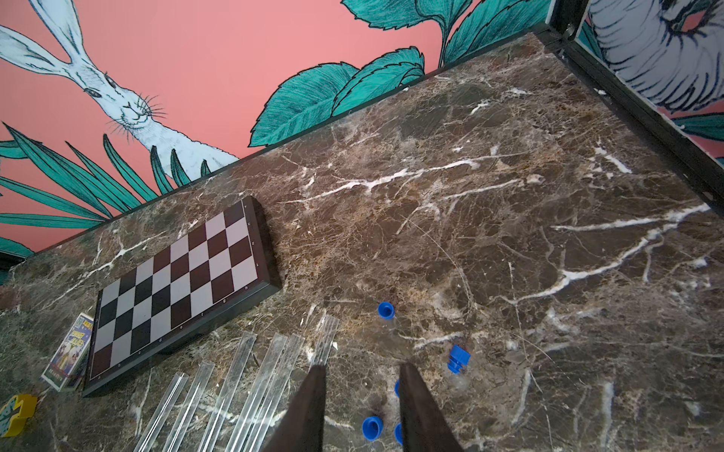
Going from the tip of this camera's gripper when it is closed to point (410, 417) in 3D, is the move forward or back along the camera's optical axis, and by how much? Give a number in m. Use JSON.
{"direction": "back", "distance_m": 0.026}

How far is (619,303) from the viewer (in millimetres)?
215

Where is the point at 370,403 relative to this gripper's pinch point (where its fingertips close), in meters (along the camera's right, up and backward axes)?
(0.011, -0.102, -0.147)

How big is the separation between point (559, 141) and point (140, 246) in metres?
0.65

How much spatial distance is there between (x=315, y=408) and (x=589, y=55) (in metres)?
0.56

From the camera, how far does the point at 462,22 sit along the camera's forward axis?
386mm

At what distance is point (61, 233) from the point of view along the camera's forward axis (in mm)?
560

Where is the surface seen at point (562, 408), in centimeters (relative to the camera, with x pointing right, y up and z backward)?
(16.1, -13.0, -20.0)

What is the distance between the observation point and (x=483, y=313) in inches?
9.58

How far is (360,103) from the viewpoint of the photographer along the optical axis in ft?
1.51

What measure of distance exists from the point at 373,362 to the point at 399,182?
0.20 metres

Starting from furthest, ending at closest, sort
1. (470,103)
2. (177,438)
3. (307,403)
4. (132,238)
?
1. (132,238)
2. (470,103)
3. (177,438)
4. (307,403)

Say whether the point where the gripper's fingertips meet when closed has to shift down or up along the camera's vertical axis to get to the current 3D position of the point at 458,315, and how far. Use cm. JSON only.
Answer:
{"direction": "down", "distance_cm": 2.6}

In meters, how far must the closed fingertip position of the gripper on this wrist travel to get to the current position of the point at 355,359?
0.18

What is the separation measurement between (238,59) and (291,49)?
0.08m

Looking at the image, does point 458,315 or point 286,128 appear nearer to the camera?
point 458,315

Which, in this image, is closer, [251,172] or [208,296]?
[208,296]

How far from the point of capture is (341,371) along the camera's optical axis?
26.2 cm

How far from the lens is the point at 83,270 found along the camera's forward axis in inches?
18.77

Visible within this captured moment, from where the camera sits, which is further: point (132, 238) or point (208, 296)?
point (132, 238)

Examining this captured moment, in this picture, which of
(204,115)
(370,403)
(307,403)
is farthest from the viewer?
(204,115)

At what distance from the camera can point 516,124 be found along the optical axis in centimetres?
31.7

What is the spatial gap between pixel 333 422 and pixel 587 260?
0.28m

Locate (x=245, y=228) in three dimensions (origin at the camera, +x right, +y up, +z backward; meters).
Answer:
(-0.155, 0.005, -0.348)

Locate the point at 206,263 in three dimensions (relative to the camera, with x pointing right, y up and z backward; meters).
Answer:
(-0.207, -0.039, -0.344)

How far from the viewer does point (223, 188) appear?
0.45m

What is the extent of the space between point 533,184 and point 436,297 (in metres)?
0.16
